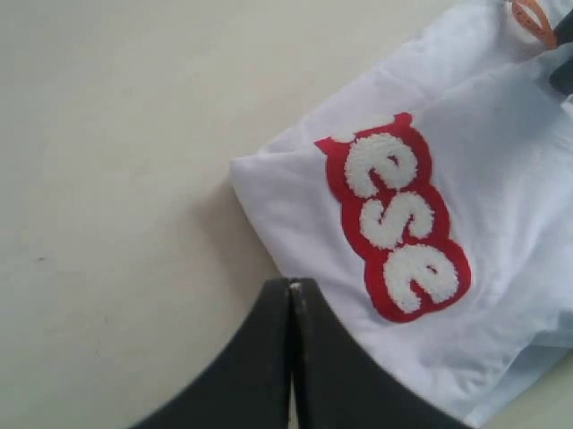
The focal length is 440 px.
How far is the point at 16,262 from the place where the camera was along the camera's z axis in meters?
0.30

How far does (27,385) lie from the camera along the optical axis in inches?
10.85

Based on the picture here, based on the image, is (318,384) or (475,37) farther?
(475,37)

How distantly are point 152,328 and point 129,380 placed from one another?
33 millimetres

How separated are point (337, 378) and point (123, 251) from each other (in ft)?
0.85

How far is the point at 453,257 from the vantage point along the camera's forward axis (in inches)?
12.29

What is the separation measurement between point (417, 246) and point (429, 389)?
0.09m

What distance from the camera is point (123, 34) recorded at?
1.148 feet

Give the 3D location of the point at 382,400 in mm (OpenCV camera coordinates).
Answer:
(14, 30, 64)

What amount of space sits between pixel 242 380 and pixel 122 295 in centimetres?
24.8

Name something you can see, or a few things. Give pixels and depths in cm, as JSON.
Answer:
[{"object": "logo", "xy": [397, 220], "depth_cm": 31.8}]

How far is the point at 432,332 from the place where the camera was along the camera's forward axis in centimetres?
30.0

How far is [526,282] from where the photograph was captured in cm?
31.5

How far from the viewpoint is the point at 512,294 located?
31.2 cm

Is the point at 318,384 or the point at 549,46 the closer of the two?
the point at 318,384

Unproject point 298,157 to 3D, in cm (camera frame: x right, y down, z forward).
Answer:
(1.0, -2.8, 32.9)

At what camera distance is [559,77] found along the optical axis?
0.34m

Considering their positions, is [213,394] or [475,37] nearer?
[213,394]
